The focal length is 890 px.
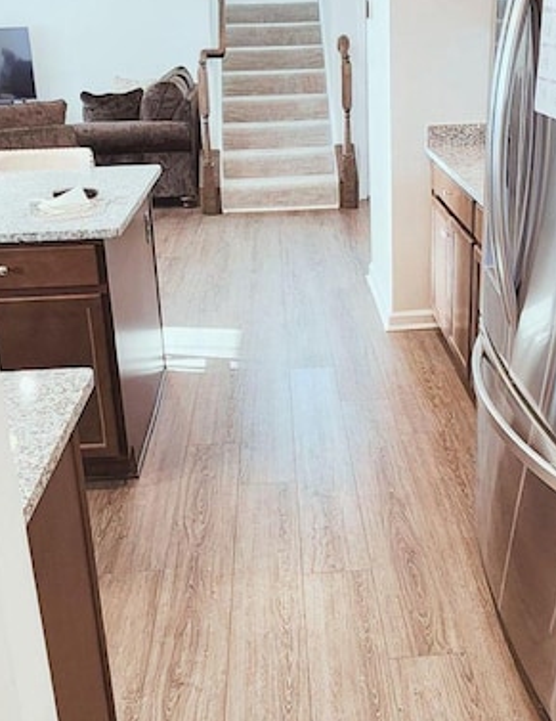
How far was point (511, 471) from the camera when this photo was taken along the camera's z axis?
2018 mm

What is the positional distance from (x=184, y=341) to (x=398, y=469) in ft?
5.22

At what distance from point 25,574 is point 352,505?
189cm

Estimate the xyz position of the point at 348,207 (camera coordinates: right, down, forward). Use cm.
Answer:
(52, -111, 642)

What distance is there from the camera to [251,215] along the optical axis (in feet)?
21.1

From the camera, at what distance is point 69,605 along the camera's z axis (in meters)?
1.54

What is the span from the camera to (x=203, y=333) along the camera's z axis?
436 centimetres

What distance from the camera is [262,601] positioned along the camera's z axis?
242 cm

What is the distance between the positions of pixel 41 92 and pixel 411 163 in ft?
19.9

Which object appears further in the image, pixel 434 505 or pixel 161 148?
pixel 161 148

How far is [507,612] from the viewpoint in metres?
2.12

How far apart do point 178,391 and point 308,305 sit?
44.0 inches

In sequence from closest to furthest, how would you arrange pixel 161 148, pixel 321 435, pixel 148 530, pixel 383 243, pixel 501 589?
pixel 501 589 → pixel 148 530 → pixel 321 435 → pixel 383 243 → pixel 161 148

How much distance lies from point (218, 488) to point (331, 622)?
0.78 meters

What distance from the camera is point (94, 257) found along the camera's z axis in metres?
2.72

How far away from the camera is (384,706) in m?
2.04

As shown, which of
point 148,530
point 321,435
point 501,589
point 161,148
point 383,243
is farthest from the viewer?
point 161,148

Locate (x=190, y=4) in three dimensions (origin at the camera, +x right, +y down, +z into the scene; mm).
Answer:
(-832, -3401, 8445)

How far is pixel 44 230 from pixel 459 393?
1.71 meters

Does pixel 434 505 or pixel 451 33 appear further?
pixel 451 33

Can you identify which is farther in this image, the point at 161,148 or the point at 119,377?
the point at 161,148

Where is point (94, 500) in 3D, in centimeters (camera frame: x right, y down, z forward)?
(-59, 45, 296)

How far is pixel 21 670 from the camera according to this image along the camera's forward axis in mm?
992
